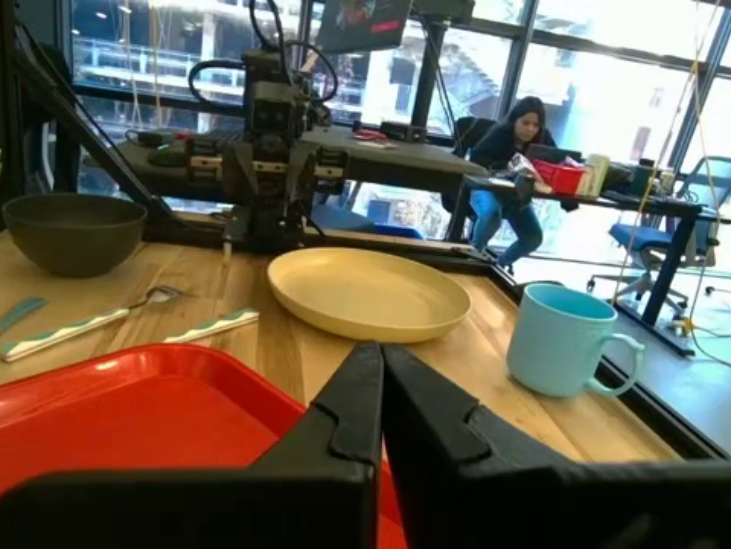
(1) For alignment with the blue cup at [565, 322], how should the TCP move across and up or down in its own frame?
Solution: right by 0.186 meters, down by 0.135 meters
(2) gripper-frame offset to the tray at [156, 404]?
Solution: left by 0.149 meters, down by 0.166 meters, forward by 0.218 meters
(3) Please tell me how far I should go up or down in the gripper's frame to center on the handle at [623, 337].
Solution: down by 0.151 meters
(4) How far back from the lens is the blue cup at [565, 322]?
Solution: 0.433 meters
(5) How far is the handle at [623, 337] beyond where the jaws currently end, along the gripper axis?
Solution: 0.297 meters
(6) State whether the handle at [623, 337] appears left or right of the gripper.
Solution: right
